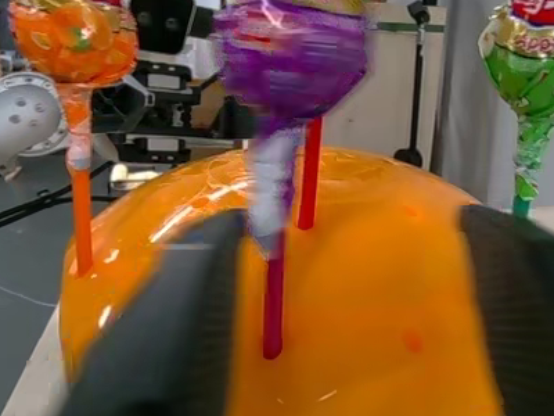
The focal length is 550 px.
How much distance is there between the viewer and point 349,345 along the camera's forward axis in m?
0.125

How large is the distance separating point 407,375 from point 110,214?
121 millimetres

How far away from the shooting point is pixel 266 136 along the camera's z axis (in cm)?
10.3

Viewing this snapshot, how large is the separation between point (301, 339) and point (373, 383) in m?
0.019

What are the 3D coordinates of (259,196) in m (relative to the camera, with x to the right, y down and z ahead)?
(-0.003, -0.002, 0.108)

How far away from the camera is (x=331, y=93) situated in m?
0.100

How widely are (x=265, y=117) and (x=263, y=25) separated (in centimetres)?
1.7

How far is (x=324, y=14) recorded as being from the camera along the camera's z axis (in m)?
0.102

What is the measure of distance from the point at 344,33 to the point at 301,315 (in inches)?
2.49

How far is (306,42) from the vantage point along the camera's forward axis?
98mm

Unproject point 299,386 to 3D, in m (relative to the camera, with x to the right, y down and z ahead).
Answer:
(0.005, 0.039, 0.123)

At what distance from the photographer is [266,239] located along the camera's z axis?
0.366 ft

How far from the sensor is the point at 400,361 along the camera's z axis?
0.125 m

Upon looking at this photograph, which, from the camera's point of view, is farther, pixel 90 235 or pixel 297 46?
pixel 90 235

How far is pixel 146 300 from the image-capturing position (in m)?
0.074

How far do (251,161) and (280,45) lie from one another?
0.076 feet

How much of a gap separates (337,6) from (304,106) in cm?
2.2

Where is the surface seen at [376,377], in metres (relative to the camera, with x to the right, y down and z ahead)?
(0.022, 0.038, 0.123)

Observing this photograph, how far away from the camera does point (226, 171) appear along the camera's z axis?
0.203 metres
